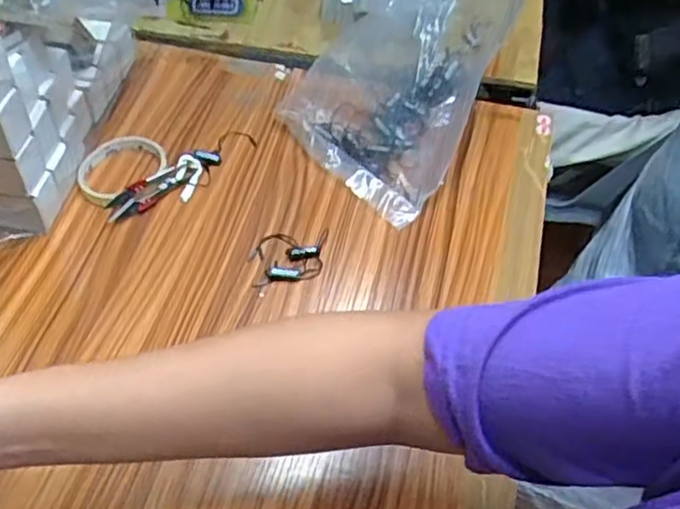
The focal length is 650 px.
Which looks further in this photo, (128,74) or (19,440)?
(128,74)

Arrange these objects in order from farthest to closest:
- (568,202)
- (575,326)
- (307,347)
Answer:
(568,202), (307,347), (575,326)

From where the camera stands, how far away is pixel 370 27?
757mm

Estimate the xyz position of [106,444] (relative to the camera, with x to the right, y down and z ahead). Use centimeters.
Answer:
(-11.9, 9.7, 31.6)

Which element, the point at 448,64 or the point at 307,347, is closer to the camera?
the point at 307,347

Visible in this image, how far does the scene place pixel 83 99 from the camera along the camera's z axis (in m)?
0.65

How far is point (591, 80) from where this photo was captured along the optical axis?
117.0cm

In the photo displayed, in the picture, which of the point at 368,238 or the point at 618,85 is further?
the point at 618,85

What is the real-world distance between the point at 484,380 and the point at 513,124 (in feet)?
1.57

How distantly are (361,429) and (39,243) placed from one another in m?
0.38

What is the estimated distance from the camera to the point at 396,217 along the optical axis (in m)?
0.61

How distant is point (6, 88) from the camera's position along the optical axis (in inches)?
19.43

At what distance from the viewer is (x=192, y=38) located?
796mm

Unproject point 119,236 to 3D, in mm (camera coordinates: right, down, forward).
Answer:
(-198, -16, 572)

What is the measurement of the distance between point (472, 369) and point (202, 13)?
0.64 metres

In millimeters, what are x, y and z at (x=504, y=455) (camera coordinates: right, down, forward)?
(76, 94, 307)

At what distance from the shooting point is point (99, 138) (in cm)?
68.5

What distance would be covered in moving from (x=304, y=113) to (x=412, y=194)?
5.72 inches

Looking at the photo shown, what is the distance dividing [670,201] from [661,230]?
0.03 m

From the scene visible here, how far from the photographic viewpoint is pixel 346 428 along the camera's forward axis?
13.38 inches

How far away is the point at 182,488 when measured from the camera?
0.43 metres

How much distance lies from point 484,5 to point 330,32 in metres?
0.20

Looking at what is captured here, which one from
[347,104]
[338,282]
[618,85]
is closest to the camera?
[338,282]
